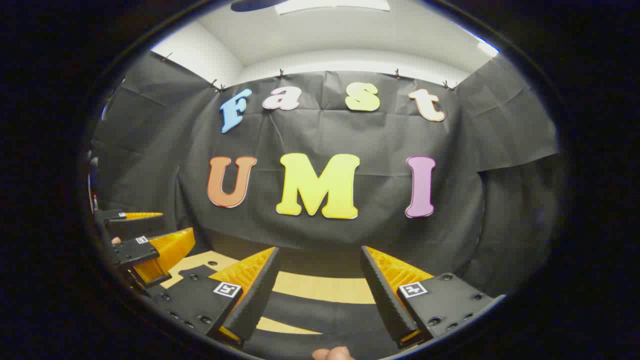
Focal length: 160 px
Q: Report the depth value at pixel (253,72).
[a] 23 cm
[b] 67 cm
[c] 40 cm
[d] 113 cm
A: d
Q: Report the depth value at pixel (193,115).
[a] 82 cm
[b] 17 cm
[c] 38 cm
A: a
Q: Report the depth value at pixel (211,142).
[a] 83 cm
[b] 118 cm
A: a
